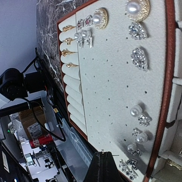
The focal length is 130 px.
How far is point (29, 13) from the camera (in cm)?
39.1
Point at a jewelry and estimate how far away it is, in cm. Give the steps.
Position in the image: (138, 57)
Endpoints: (136, 48), (141, 70)
Apparent size = √((141 - 136)² + (70 - 48)²) = 23 px
Actual size ≈ 1.1 cm
Depth = focal length × actual size / apparent size = 130 × 1.1 / 23 = 6.2 cm
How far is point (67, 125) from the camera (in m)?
0.305
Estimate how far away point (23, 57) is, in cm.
48.1
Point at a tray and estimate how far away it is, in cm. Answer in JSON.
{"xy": [109, 87], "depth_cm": 9.0}
